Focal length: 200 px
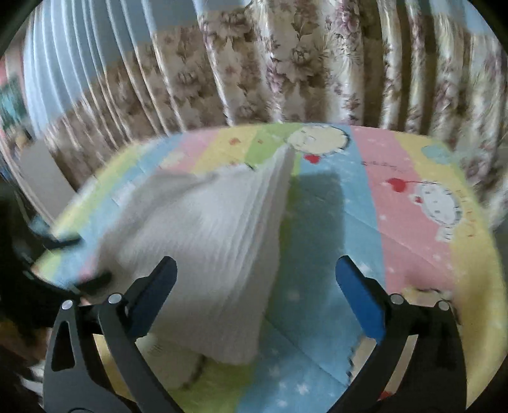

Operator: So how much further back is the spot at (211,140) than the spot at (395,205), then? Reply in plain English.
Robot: 24.7 centimeters farther.
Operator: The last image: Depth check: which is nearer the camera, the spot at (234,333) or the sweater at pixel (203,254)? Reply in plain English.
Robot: Closer: the spot at (234,333)
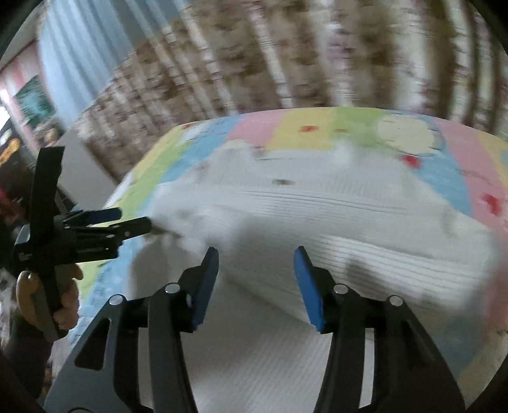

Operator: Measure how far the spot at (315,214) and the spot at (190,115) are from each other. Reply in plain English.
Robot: Looks like 81.6 centimeters.
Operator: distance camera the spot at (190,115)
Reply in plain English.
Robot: 81.4 centimeters or so.
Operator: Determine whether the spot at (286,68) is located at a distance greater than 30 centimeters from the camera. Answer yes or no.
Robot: yes
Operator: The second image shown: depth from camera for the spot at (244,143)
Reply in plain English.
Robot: It's roughly 37.9 centimeters from the lens.
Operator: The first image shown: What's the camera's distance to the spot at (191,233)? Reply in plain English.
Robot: That's 16.8 centimeters.
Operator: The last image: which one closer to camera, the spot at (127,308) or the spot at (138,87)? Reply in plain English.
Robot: The spot at (127,308) is closer to the camera.
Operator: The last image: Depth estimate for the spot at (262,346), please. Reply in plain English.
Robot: Somewhere near 13.9 centimeters.
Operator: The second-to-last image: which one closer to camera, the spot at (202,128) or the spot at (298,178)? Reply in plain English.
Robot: That would be the spot at (298,178).
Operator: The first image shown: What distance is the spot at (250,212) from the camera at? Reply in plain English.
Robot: 17.2 centimeters or so.
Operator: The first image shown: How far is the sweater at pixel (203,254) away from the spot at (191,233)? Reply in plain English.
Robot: My estimate is 2.5 centimeters.
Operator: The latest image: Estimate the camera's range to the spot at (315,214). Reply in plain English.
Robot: Depth: 21.2 centimeters.
